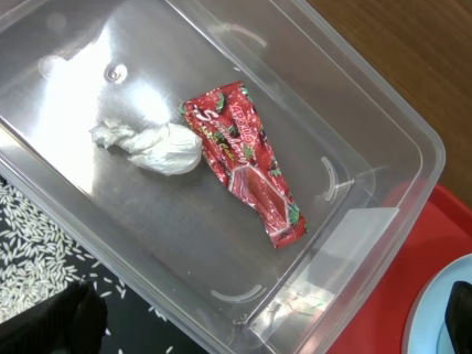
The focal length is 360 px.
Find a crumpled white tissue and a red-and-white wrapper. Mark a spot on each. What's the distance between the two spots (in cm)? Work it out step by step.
Crumpled white tissue: at (148, 147), depth ~ 24.7 cm
Red-and-white wrapper: at (247, 162), depth ~ 28.3 cm
Gap in the image plane ~ 6.6 cm
Depth gap = 28.3 - 24.7 = 3.6 cm
Straight-line distance = sqrt(gap in the image plane**2 + depth gap**2) = sqrt(6.6**2 + 3.6**2) = 7.5 cm
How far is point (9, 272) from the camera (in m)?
0.24
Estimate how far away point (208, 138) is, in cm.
28.0
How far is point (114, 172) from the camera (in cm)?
26.8
